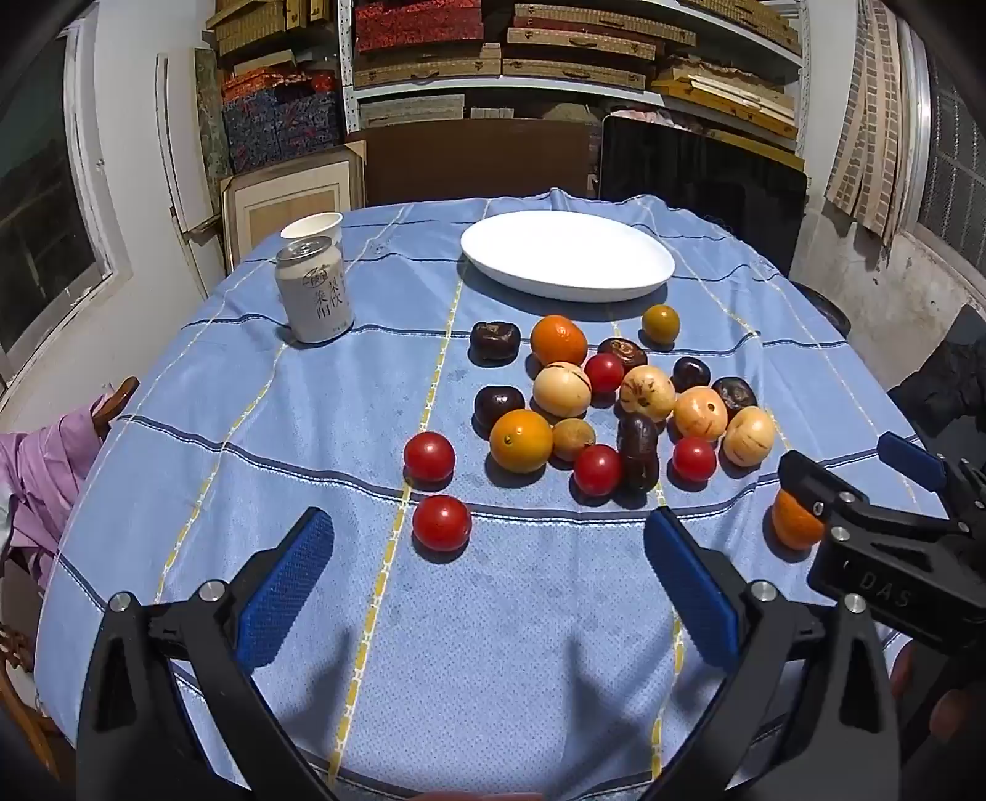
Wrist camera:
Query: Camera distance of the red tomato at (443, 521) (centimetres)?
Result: 18.2 cm
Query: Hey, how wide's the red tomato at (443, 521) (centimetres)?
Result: 3.0 cm
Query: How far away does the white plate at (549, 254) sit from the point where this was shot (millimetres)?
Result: 453 mm
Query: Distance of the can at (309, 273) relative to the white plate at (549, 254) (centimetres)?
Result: 29.8 cm
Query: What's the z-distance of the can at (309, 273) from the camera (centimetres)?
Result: 28.2 cm
